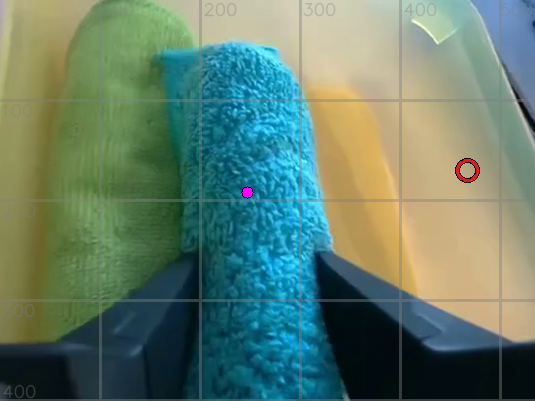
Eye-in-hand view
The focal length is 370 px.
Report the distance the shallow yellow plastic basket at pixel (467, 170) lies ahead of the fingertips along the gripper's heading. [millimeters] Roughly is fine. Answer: about 131 mm
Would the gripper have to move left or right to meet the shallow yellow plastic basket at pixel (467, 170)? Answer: right
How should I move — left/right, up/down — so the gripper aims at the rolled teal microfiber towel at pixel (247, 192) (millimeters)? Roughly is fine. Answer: 4 mm to the left, 25 mm up
